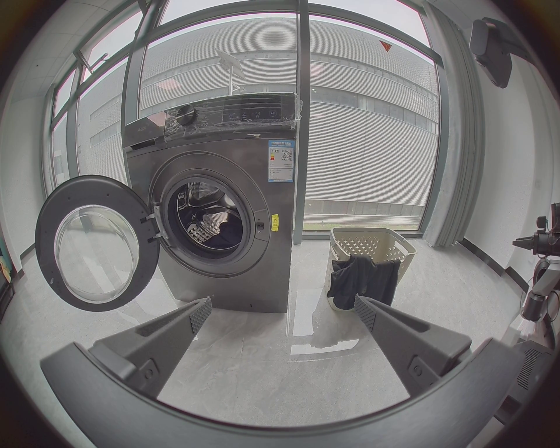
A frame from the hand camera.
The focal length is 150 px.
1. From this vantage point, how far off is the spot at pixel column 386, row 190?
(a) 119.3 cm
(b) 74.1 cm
a
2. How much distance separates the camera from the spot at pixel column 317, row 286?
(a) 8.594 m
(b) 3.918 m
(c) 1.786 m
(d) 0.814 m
d
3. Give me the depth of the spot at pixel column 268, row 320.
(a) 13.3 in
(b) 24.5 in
b
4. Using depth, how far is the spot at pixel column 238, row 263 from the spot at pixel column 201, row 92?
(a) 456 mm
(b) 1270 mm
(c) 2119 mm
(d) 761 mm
b
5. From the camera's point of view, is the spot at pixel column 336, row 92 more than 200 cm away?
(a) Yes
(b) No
b
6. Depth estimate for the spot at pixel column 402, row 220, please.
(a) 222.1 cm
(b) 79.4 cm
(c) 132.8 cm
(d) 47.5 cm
c
